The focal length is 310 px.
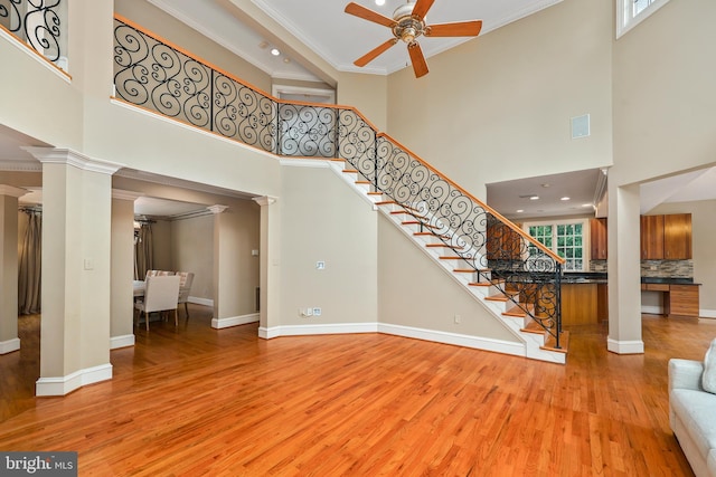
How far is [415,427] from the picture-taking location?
8.27 ft

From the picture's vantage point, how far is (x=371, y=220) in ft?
18.3

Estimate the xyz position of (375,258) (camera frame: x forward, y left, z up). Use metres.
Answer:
(5.59, -0.31, -0.36)

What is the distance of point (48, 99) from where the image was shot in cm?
282

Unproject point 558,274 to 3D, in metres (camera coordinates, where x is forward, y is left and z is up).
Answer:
(4.04, -2.61, -0.47)

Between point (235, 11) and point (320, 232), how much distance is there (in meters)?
3.76

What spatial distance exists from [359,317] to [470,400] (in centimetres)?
276

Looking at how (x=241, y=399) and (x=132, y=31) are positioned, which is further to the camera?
(x=132, y=31)

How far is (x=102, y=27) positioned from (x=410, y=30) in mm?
3343

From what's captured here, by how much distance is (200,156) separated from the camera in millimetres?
4301

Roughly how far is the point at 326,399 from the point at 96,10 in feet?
15.5

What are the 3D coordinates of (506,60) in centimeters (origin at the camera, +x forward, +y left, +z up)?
(542, -258, 310)

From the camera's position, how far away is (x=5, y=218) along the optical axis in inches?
173

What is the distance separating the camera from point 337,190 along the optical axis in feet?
18.2

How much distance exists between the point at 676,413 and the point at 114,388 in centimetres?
494

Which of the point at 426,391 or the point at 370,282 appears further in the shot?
the point at 370,282

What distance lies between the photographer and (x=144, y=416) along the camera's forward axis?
106 inches

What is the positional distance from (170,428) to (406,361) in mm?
2669

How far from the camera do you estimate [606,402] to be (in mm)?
2969

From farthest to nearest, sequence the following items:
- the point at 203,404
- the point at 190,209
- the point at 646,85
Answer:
the point at 190,209
the point at 646,85
the point at 203,404

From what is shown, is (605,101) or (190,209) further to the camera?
(190,209)

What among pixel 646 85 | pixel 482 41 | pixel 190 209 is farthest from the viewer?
pixel 190 209

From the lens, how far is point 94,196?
337 cm
